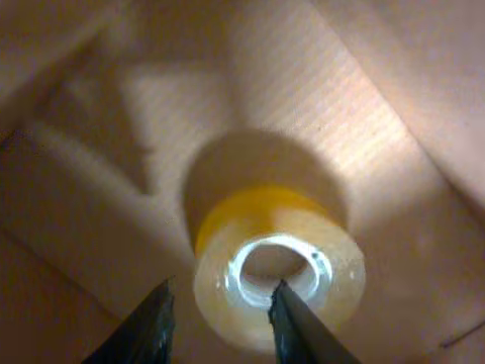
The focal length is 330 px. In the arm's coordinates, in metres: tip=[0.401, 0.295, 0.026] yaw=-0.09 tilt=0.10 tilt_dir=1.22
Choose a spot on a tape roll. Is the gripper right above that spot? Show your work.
Tape roll: pixel (280, 272)
Where the gripper would land: (223, 279)
Gap right in the image ≈ 0.023 m
Gap up in the image ≈ -0.011 m (measured parallel to the ground, though from here the point appears above the landing spot)
Image right, in the arm's axes = (cos(yaw), sin(yaw)) = (cos(-0.09), sin(-0.09)) = (0.996, -0.090)
Image up, in the arm's axes = (-sin(yaw), cos(yaw)) = (0.090, 0.996)
Move = gap right * image right + gap up * image up = 0.023 * (0.996, -0.090) + (-0.011) * (0.090, 0.996) = (0.022, -0.013) m
Target = tip + move = (0.401, 0.295) + (0.022, -0.013) = (0.423, 0.282) m
Distance to move = sqrt(0.022^2 + (-0.013)^2) = 0.026 m
Lined up (within 0.02 m)? 0.026 >= 0.02, so no
